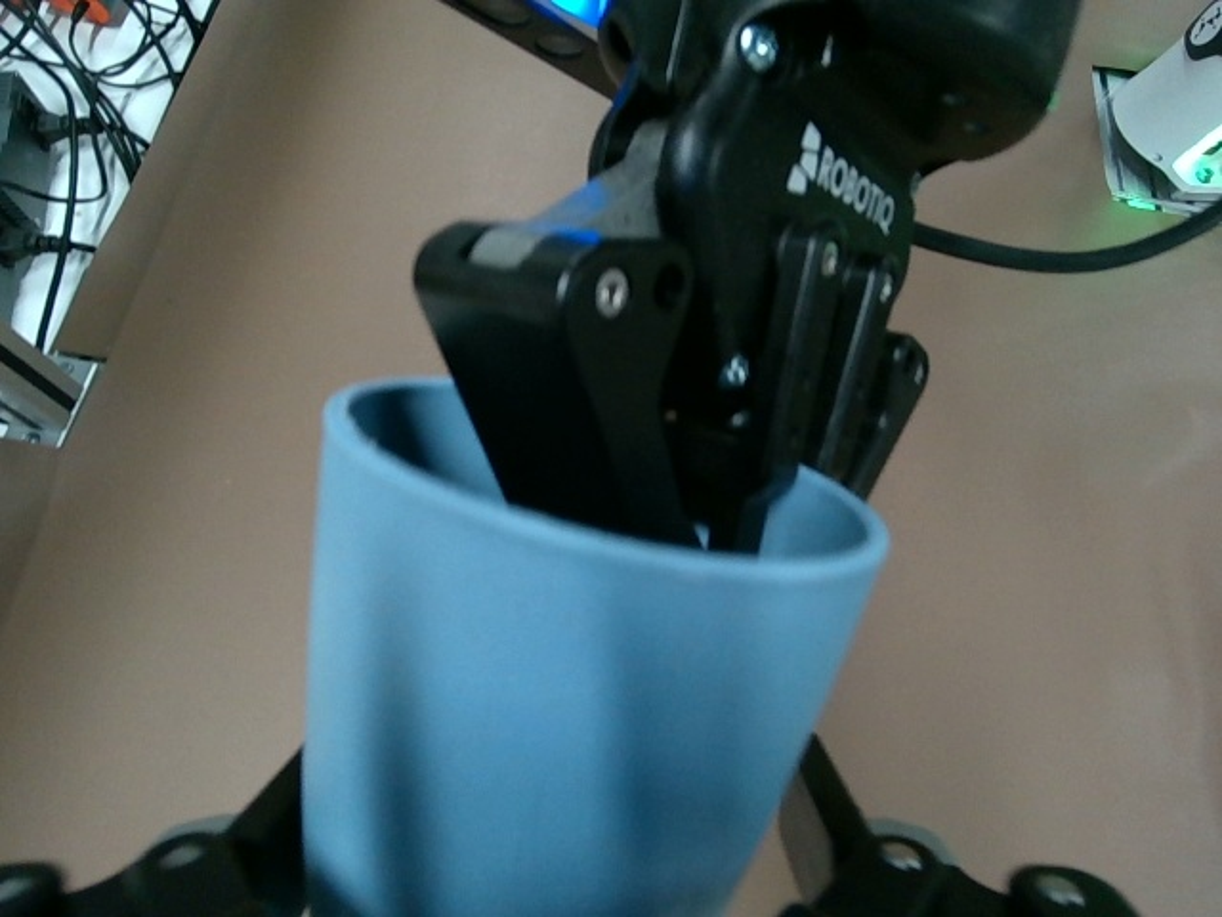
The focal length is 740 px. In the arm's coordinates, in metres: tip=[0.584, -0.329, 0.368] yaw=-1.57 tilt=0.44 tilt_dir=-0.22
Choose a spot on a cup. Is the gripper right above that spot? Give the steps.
Cup: pixel (573, 688)
Going straight down, the gripper lands at: (570, 746)
Gap right in the image ≈ -0.003 m
Gap up in the image ≈ 0.008 m
Image right, in the arm's axes = (cos(yaw), sin(yaw)) = (cos(-1.57), sin(-1.57)) = (0.001, -1.000)
Image up, in the arm's axes = (-sin(yaw), cos(yaw)) = (1.000, 0.001)
Move = gap right × image right + gap up × image up = -0.003 × (0.001, -1.000) + 0.008 × (1.000, 0.001) = (0.008, 0.003) m
New position = tip + move = (0.584, -0.329) + (0.008, 0.003) = (0.592, -0.326) m
Length of the move = √(0.008² + 0.003²) = 0.009 m
Lined up (within 0.02 m)? 0.009 < 0.02, so yes
